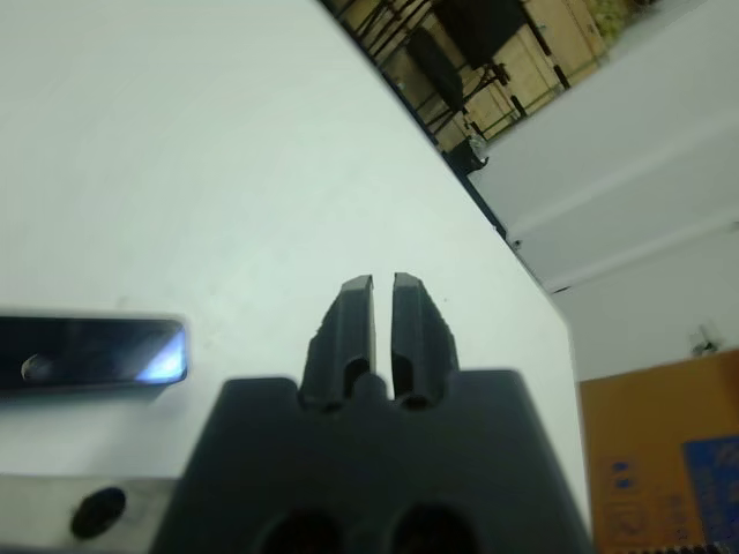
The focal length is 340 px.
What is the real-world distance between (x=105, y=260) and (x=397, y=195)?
0.875 feet

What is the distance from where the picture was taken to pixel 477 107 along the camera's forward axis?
262.0cm

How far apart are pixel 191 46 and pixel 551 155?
2.927 metres

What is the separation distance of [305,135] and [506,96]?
2759 millimetres

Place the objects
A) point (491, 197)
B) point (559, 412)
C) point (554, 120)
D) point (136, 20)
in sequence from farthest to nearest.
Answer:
point (491, 197)
point (554, 120)
point (559, 412)
point (136, 20)

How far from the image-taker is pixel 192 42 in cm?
22.1

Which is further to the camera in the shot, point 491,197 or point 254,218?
point 491,197

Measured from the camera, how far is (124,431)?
12.8 cm

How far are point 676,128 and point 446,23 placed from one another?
5.476ft

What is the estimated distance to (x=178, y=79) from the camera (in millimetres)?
203

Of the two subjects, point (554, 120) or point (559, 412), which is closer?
point (559, 412)

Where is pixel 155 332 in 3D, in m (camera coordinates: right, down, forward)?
(-0.095, 0.015, 0.144)

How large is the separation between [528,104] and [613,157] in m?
0.731

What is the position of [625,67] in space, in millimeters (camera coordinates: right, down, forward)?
(1556, -1461, 2142)

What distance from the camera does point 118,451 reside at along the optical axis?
12.4cm

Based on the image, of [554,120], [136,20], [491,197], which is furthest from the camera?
[491,197]

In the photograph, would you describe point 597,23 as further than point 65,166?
Yes

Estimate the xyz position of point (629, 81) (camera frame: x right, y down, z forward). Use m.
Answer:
(1.608, -1.392, 2.177)

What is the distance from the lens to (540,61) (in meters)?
2.290

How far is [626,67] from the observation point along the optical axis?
214.0 centimetres

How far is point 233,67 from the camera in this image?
0.241 metres

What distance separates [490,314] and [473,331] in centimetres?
6.3

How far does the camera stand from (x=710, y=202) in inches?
97.02
